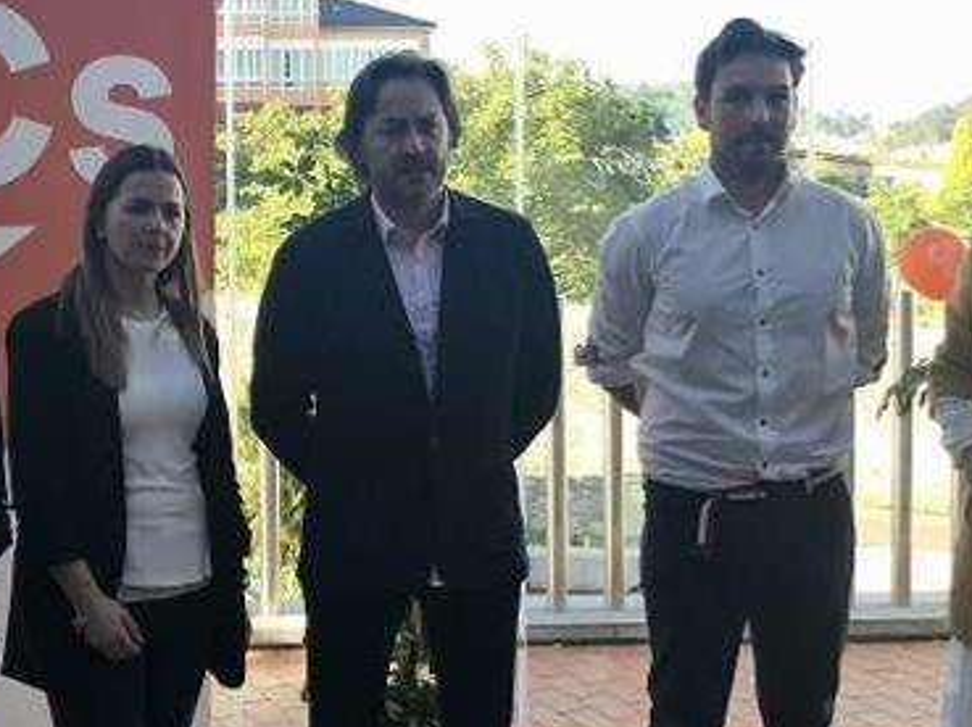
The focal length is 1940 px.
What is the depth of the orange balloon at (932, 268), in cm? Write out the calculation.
Endpoints: (932, 225), (932, 301)
Real span ≈ 19.0 cm
Apparent span = 301 − 225 = 76 px
Depth = focal length × real span / apparent span = 1940 × 19.0 / 76 = 485.0 cm
